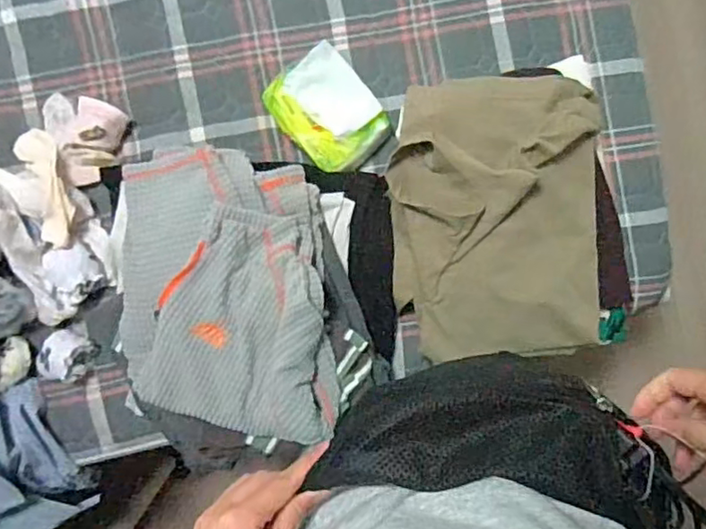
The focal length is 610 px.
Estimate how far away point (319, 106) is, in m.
0.738
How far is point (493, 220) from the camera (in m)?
0.666
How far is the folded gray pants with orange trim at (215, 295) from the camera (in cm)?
68.2
